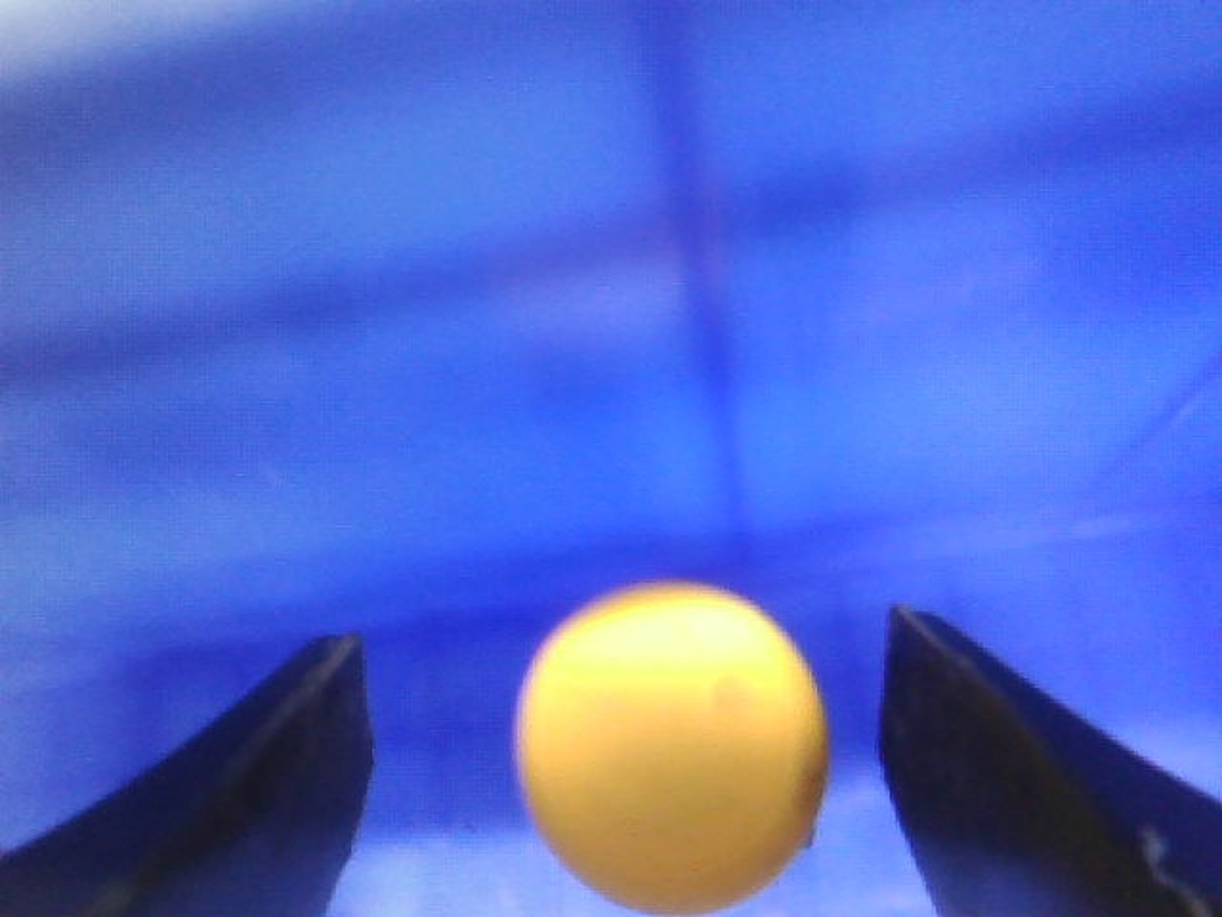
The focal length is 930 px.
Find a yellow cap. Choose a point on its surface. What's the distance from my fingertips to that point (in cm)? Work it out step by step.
Where the fingertips would meet: at (624, 693), depth ≈ 11.7 cm
Yellow cap: at (673, 749), depth ≈ 10.9 cm
Forward = object depth - fingertip depth = 10.9 - 11.7 = -0.8 cm
Right of the fingertips ≈ 0.6 cm
Down from the fingertips ≈ 0.4 cm
Total distance = √(forward² + right² + down²) = √((-0.8)² + 0.6² + 0.4²) = 1.1 cm
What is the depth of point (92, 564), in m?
0.133
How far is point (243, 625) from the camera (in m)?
0.168
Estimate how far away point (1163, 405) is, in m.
0.124
